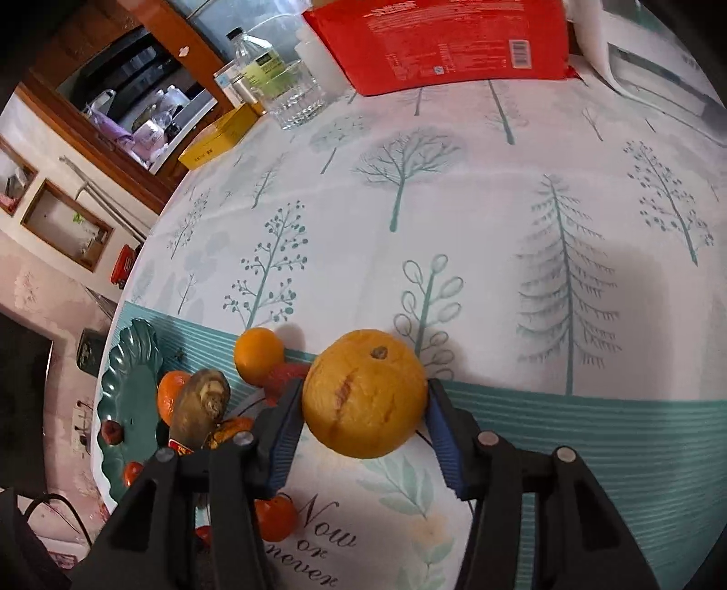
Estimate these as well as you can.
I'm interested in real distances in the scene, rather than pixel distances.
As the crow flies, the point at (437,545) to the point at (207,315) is 24.9 centimeters.
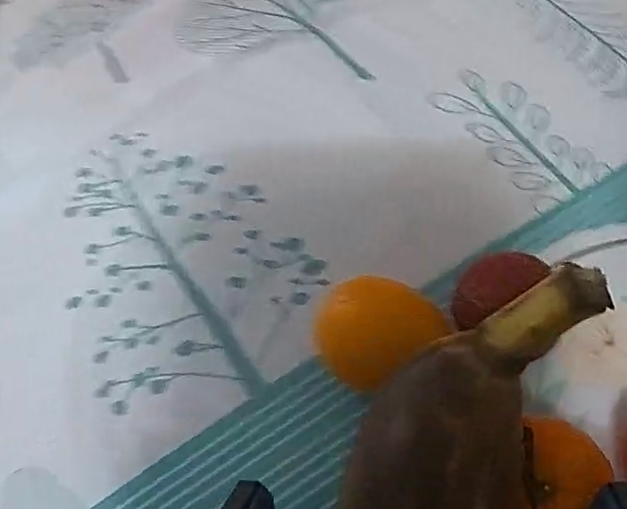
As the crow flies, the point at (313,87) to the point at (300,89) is 0.5 centimeters.
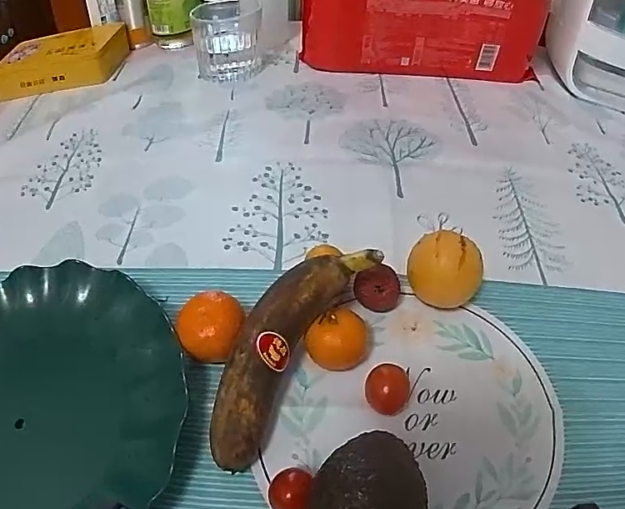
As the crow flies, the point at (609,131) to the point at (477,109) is 17.4 centimeters.
